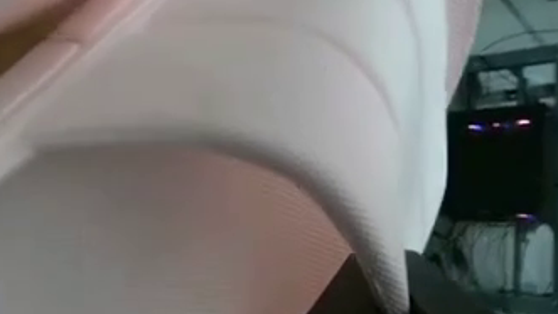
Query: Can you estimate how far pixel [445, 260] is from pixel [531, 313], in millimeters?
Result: ~443 mm
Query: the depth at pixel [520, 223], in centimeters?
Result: ~227.0 cm
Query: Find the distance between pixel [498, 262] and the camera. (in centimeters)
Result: ~245.4 cm
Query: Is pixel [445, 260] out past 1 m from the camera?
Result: yes
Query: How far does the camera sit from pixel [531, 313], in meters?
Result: ~2.310 m
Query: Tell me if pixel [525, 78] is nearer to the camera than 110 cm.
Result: no
